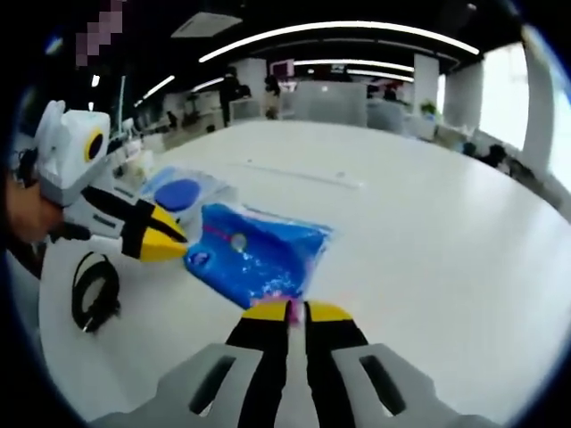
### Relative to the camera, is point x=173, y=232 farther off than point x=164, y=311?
yes

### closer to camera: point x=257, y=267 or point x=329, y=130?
point x=257, y=267

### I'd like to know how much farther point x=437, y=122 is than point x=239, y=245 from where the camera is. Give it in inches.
around 72.0 inches

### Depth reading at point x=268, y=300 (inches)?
around 5.2 inches

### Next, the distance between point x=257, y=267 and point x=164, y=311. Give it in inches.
around 3.8 inches

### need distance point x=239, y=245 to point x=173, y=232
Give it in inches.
around 2.7 inches

